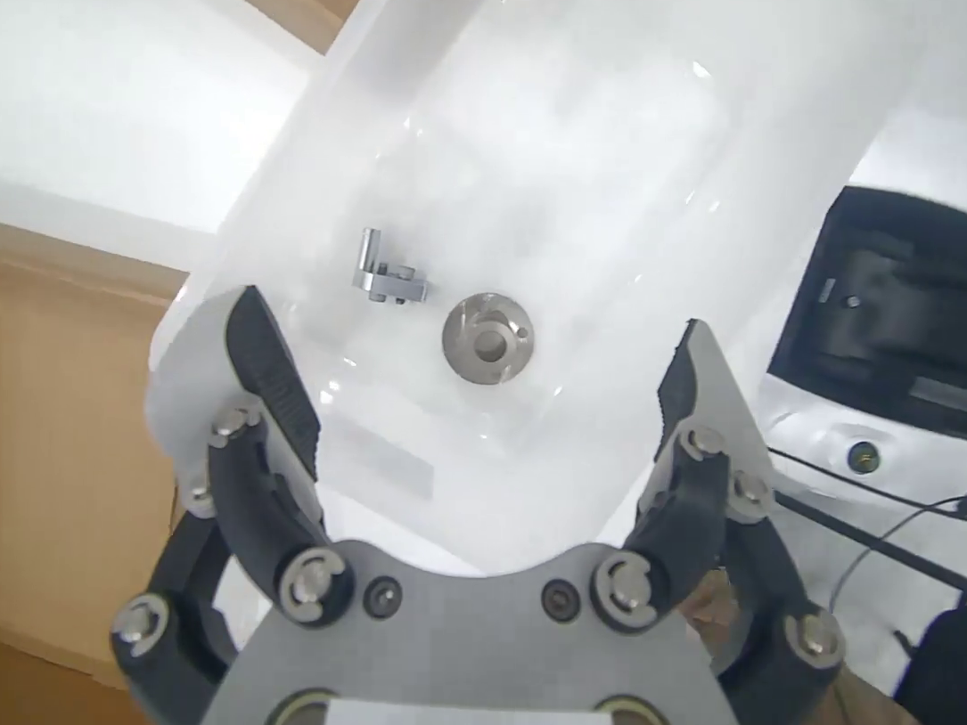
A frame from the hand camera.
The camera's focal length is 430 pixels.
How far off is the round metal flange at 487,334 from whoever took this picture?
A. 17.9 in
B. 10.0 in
B
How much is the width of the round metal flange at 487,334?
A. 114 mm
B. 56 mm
B
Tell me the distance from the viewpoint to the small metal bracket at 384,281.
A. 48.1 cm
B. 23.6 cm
B
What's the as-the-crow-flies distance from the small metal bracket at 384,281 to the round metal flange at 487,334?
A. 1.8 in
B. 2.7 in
B
